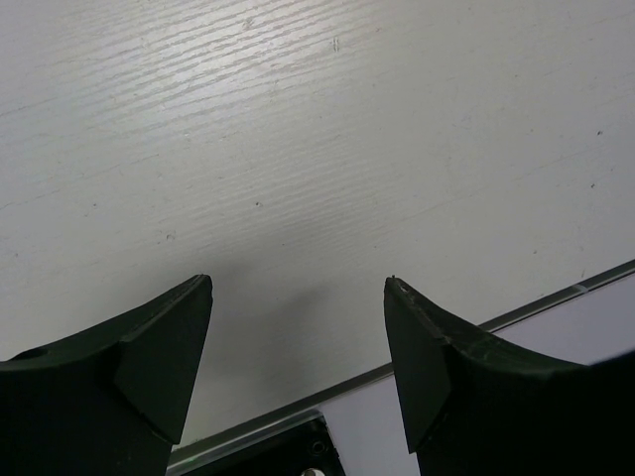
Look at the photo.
What's the camera depth reading for point [414, 179]? About 0.241 m from the camera.
Estimate the camera's range to point [207, 200]. It's about 0.221 m away.
In this picture, how far from the camera is point [89, 209]? About 0.211 m from the camera.
How far does point [297, 202] lie from the point of view of this shot? I'd estimate 0.231 m.
